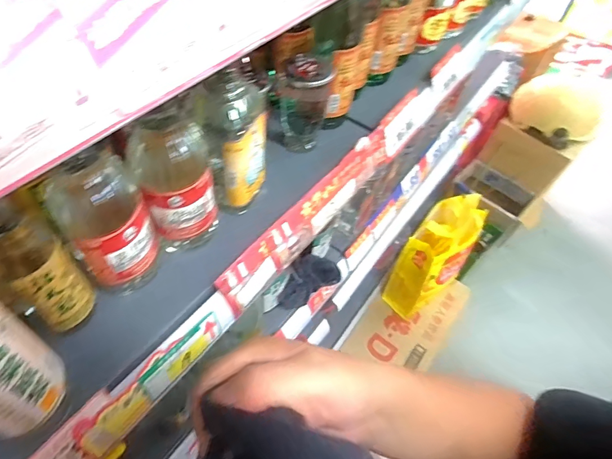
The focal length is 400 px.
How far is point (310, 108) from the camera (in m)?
0.479
